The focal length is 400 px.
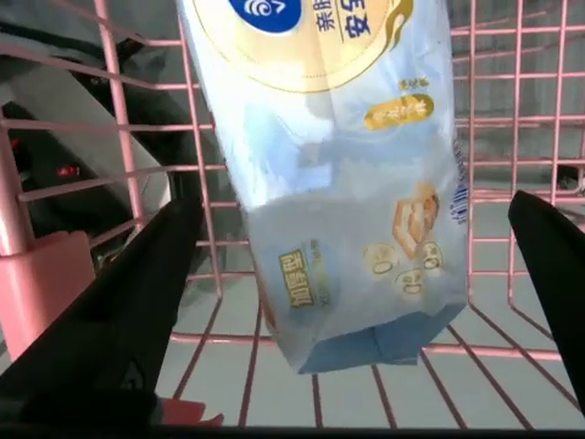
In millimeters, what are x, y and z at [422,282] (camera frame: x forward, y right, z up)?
(126, 41, -20)

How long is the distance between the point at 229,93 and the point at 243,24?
1.9 cm

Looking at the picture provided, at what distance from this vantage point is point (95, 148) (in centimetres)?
63.8

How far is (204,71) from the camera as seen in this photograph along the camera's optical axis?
120mm

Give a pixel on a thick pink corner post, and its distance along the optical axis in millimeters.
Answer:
(9, 209), 128 millimeters

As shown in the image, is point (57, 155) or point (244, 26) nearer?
point (244, 26)

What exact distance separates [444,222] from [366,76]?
5.2cm

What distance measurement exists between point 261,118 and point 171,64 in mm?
802

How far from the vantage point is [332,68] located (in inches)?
4.62

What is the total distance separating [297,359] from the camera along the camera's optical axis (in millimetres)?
135

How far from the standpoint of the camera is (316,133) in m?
0.120

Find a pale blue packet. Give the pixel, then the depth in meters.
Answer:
[336, 244], 0.124 meters

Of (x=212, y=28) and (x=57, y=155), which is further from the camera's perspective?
(x=57, y=155)

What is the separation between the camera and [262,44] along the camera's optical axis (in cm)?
11.6

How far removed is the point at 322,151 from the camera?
0.121 m

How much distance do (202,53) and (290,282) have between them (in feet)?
0.242

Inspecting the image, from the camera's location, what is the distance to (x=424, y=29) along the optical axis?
11.7cm

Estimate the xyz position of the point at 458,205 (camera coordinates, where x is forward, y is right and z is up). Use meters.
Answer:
(0.129, 0.055, 0.005)
